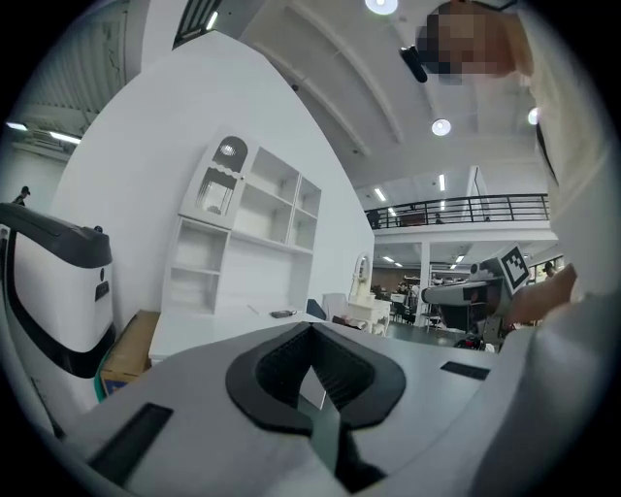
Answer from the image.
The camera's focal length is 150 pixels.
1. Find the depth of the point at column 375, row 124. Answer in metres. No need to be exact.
3.7 meters
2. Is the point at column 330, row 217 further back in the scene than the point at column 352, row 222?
No
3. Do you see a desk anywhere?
Yes
